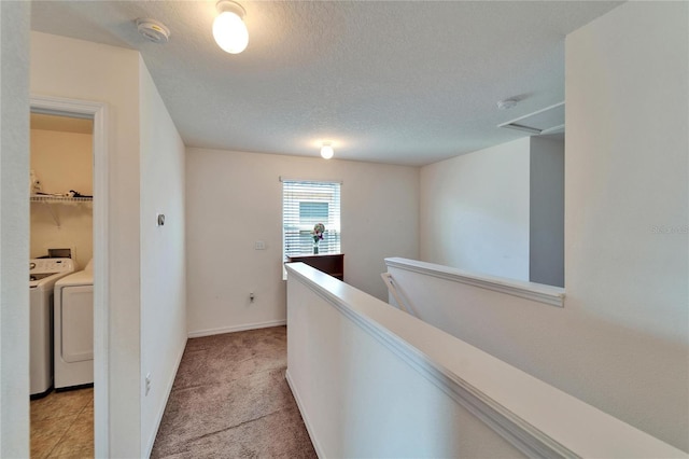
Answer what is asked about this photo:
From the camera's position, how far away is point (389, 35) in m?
1.46

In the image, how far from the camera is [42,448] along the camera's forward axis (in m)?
1.75

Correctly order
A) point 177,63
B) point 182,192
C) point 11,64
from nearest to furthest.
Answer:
point 11,64 < point 177,63 < point 182,192

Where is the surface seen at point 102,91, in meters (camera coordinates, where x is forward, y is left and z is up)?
(1.54, 1.35, 0.77)

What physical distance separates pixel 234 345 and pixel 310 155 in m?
2.70

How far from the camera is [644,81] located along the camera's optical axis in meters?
1.24

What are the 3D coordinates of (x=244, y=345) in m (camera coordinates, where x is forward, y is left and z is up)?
(3.26, 1.18, -1.37)

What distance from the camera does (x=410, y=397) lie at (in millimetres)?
881

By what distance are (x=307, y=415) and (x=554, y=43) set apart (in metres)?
2.79

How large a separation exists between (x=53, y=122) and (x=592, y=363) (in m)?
4.53

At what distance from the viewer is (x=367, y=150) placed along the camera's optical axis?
378cm

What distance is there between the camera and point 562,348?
1.49 meters

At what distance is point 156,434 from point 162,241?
4.35 feet

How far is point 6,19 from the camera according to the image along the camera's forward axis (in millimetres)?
421

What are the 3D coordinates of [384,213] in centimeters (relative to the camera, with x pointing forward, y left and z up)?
(470, -69, 27)

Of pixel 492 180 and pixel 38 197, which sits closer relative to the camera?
pixel 38 197

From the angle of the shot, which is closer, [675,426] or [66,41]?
[675,426]

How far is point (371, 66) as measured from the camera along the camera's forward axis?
175cm

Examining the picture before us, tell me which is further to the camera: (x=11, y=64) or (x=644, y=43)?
(x=644, y=43)

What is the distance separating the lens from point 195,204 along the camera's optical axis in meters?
3.54

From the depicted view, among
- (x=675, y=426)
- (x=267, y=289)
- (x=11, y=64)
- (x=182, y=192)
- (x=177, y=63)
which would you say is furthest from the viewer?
(x=267, y=289)

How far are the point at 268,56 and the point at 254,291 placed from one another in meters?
3.00

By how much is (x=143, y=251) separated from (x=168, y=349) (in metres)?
1.18
